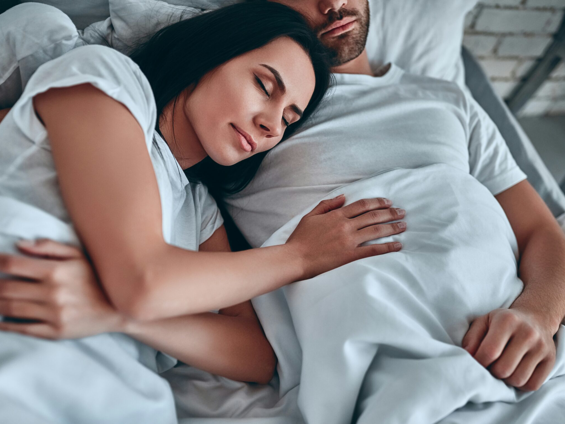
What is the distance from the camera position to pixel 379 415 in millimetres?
576

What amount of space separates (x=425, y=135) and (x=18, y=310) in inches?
36.4

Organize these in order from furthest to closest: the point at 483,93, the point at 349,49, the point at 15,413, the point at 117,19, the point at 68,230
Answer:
the point at 483,93, the point at 349,49, the point at 117,19, the point at 68,230, the point at 15,413

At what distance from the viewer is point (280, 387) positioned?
2.53 feet

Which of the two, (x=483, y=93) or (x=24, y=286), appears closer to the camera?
(x=24, y=286)

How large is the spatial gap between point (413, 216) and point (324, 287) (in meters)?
0.28

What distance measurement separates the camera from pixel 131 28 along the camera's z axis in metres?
0.93

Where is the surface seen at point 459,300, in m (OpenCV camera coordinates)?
(0.32, 0.16, 0.71)

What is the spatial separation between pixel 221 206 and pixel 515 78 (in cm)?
172

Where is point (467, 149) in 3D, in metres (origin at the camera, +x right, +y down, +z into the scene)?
(0.52, -0.17, 1.11)

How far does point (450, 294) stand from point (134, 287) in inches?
20.8

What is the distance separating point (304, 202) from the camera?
93cm

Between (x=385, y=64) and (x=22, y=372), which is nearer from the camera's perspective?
(x=22, y=372)

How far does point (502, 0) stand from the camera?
1640 mm

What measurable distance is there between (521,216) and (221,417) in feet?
2.88

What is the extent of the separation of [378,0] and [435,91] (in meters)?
0.40

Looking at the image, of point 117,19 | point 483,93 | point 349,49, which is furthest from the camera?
point 483,93

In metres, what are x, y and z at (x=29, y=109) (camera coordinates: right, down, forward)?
(-0.39, -0.16, 0.63)

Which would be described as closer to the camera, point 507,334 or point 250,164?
point 507,334

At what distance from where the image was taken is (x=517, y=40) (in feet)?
5.90

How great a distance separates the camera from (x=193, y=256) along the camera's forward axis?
618 mm

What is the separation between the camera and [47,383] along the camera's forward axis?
0.52m

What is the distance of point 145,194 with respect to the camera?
23.0 inches
